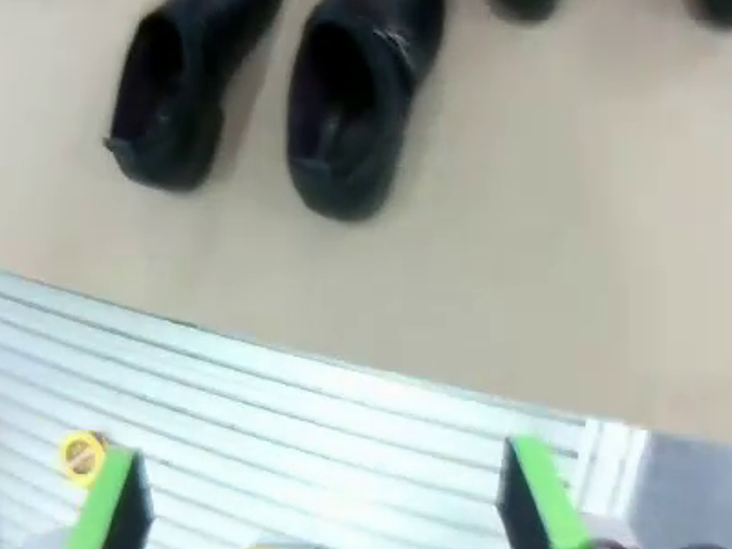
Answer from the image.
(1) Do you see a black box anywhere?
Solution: No
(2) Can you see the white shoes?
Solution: No
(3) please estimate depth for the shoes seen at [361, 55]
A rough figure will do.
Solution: It's about 44 cm away.
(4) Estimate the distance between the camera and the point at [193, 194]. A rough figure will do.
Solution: The depth is 54 cm.
